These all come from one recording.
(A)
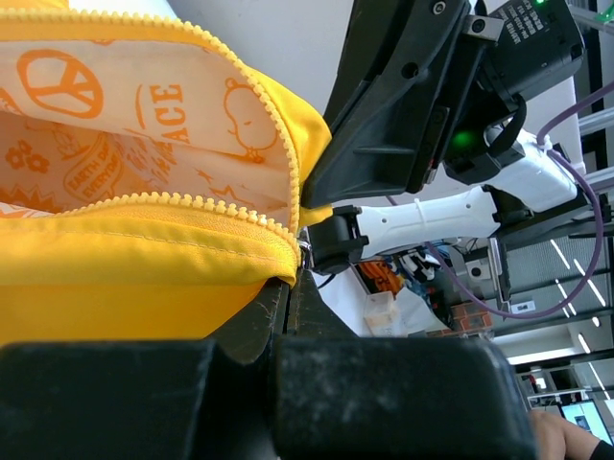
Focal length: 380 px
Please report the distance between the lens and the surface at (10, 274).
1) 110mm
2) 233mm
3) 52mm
1
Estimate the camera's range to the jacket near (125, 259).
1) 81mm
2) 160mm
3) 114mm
3
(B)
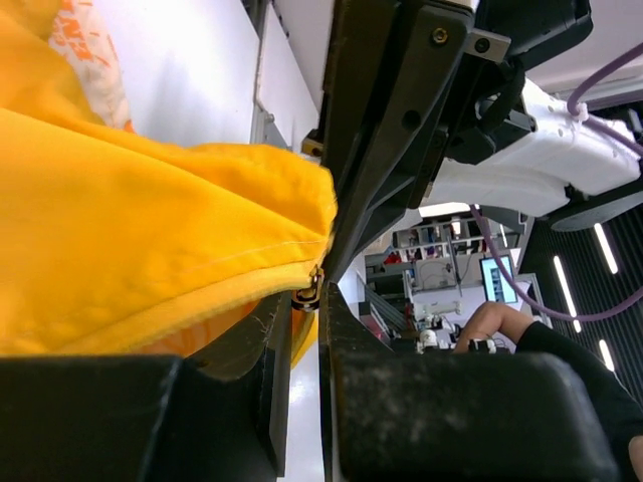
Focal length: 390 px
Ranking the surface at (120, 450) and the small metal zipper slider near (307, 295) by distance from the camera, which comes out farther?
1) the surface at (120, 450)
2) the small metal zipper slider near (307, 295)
2
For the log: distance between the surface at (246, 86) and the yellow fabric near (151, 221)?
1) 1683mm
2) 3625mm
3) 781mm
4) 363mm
4
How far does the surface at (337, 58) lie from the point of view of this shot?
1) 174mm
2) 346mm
1
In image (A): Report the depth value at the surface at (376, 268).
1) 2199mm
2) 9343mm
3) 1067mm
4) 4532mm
3
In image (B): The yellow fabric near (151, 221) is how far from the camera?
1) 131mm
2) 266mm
1
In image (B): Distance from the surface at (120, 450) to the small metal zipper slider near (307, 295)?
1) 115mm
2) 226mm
1
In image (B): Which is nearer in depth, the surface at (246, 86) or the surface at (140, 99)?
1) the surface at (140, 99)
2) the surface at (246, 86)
1
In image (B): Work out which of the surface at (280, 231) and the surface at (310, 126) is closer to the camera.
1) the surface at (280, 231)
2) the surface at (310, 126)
1
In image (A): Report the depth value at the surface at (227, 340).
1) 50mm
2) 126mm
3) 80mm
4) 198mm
3
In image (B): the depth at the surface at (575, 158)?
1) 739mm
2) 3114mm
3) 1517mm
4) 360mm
4
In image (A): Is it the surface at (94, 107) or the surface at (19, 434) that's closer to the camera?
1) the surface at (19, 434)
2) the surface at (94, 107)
1
